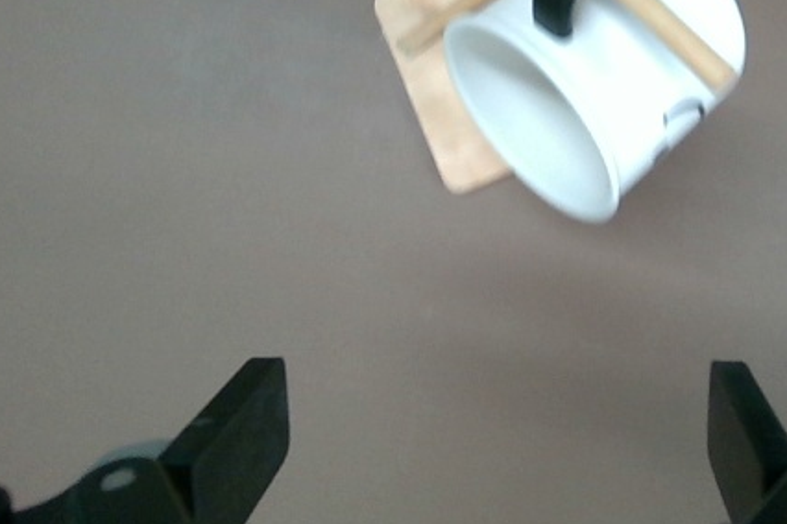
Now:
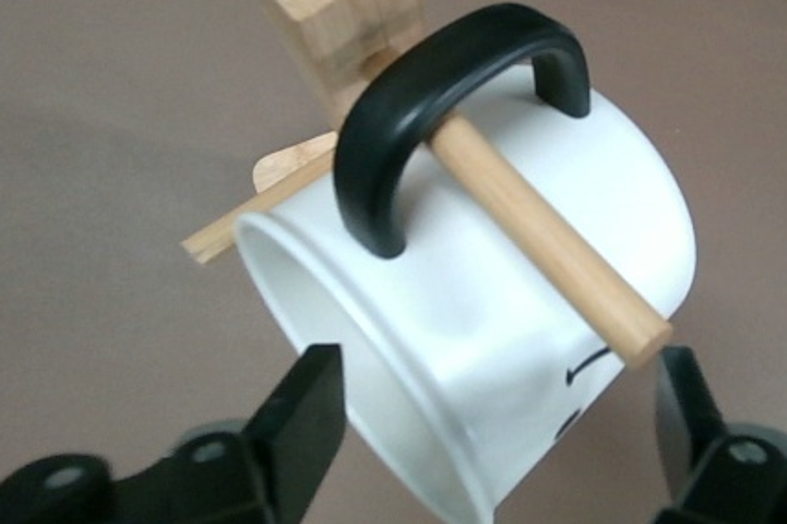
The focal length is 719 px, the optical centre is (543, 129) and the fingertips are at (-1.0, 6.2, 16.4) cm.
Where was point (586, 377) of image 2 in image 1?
[674, 124]
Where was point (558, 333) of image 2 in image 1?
[668, 85]
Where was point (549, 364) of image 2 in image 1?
[657, 108]
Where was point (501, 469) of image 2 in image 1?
[625, 169]
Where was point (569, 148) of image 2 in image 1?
out of view
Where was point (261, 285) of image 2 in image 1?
[452, 71]
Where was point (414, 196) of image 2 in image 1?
[576, 3]
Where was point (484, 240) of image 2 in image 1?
[620, 30]
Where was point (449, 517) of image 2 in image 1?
[583, 210]
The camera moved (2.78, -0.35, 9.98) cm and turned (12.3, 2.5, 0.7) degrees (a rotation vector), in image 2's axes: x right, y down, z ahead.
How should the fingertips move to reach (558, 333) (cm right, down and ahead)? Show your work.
In image 1: (668, 85)
Lens distortion: small
With the camera's turn undone = (668, 85) rotated by (-12.3, -2.5, -0.7) degrees = (637, 239)
Parallax in y = 239 - 333 = -94 px
Pixels from centre = 239 - 129 = 110 px
Depth = (focal length * move down - pixels from centre * move ahead) / parallax = (719 * (-0.35) - 110 * 9.98) / (-94) = (-251.65 - 1097.8) / (-94) = -1349.45 / (-94) = 14.4 cm
Right of the camera = (x - centre x) * depth / focal length = (558 - 543) * 14.4 / 719 = 0.3 cm
Down from the camera = (y - centre y) * depth / focal length = (333 - 129) * 14.4 / 719 = 4.1 cm
Offset = (right, down, depth) - fingertips = (0.3, 4.1, 14.4) - (-1.0, 6.2, 16.4) = (1.3, -2.1, -2.0) cm
Is that point where the fingertips would close? no
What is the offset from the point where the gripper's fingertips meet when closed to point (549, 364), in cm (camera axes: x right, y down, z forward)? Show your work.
In image 1: (657, 108)
Lens distortion: small
With the camera's turn undone = (657, 108) rotated by (-12.3, -2.5, -0.7) degrees = (627, 262)
Parallax in y = 262 - 364 = -102 px
Pixels from centre = 262 - 129 = 133 px
Depth = (focal length * move down - pixels from centre * move ahead) / parallax = (719 * (-0.35) - 133 * 9.98) / (-102) = (-251.65 - 1327.34) / (-102) = -1578.99 / (-102) = 15.5 cm
Right of the camera = (x - centre x) * depth / focal length = (549 - 543) * 15.5 / 719 = 0.1 cm
Down from the camera = (y - centre y) * depth / focal length = (364 - 129) * 15.5 / 719 = 5.1 cm
Offset = (right, down, depth) - fingertips = (0.1, 5.1, 15.5) - (-1.0, 6.2, 16.4) = (1.1, -1.1, -0.9) cm
Is that point where the fingertips would close? maybe
